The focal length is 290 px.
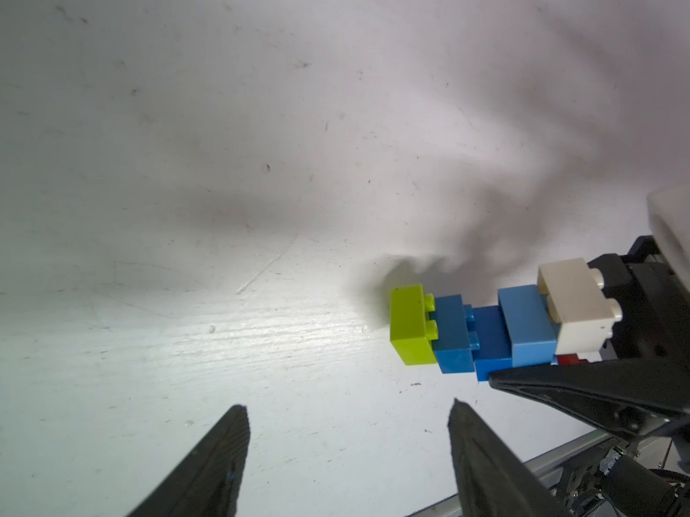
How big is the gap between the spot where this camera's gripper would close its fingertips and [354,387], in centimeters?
9.5

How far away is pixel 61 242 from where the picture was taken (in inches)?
4.37

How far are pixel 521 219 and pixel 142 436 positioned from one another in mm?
263

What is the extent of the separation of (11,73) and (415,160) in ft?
0.535

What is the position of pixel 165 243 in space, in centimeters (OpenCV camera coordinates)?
(-7.6, -0.6, 12.5)

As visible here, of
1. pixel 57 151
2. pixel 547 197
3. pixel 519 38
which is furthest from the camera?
pixel 547 197

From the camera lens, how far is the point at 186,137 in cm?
11.9

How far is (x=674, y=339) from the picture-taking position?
13.4 cm

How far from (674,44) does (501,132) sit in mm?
241

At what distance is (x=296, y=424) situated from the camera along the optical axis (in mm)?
174

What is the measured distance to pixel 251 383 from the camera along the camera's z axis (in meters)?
0.156

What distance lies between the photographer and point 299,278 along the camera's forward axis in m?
0.153

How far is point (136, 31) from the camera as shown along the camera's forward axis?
0.106 meters

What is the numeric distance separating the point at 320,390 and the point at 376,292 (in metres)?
0.065

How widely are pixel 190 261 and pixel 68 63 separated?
2.96 inches

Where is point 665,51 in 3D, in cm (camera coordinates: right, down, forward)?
(29.3, -17.6, 25.5)

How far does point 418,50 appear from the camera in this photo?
150 mm

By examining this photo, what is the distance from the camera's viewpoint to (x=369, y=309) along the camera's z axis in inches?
6.95

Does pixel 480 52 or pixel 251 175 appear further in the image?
pixel 480 52

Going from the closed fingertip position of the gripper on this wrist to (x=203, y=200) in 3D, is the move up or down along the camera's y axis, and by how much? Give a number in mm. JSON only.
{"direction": "up", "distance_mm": 73}

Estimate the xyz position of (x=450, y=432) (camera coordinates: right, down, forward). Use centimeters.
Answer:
(3.5, 5.3, 9.4)

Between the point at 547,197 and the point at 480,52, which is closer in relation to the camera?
the point at 480,52

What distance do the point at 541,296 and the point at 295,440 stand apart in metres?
0.161

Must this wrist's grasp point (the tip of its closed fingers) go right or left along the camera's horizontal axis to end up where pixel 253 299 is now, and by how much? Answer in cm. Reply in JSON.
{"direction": "left", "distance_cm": 4.8}

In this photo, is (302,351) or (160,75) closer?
(160,75)

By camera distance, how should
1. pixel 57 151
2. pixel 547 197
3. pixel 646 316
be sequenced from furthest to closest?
pixel 547 197
pixel 646 316
pixel 57 151

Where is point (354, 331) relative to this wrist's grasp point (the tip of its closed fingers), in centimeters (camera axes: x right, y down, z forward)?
(0.3, -0.8, 8.0)
